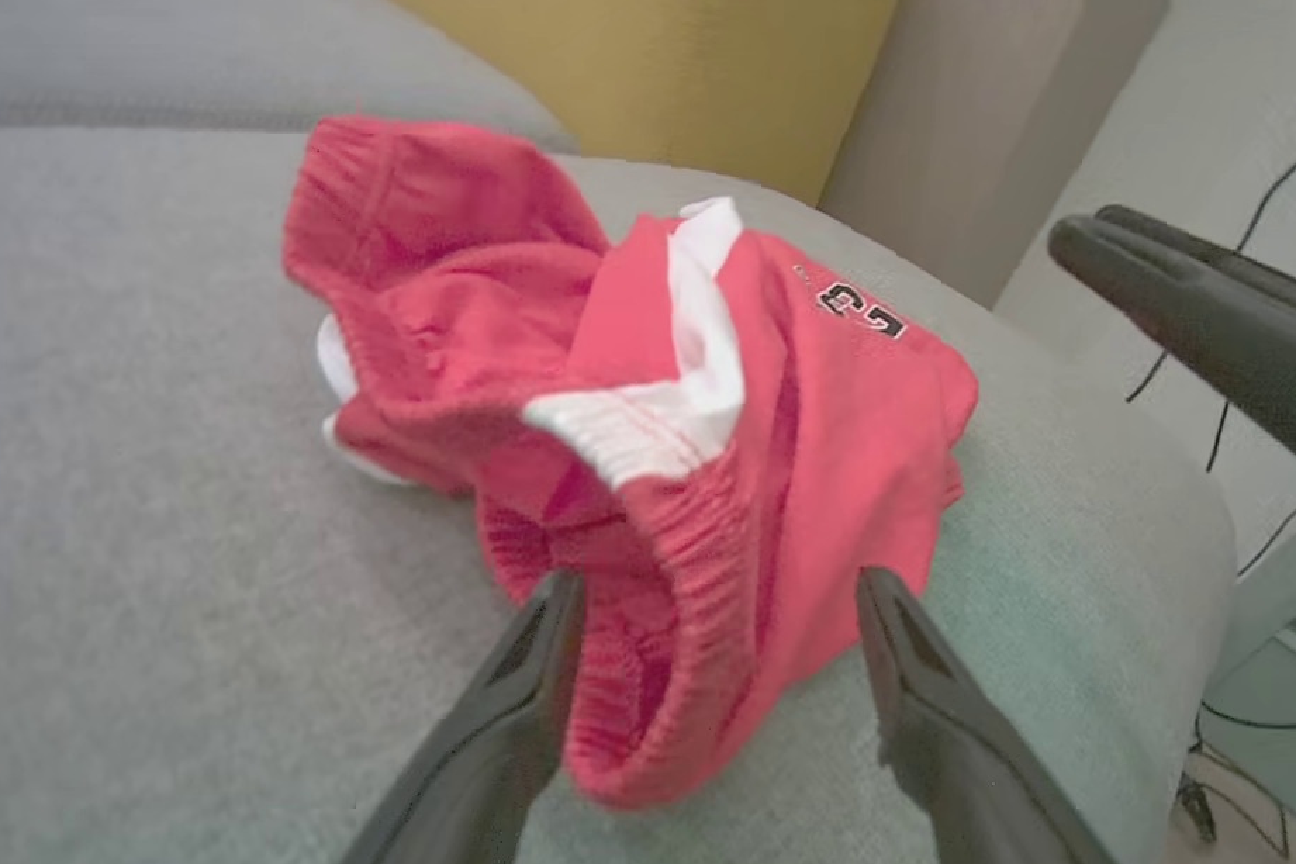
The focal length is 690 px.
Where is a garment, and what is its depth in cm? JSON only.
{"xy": [694, 415], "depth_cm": 11.2}
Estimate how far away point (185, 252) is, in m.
0.21
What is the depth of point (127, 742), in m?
0.11
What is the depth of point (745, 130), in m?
0.71
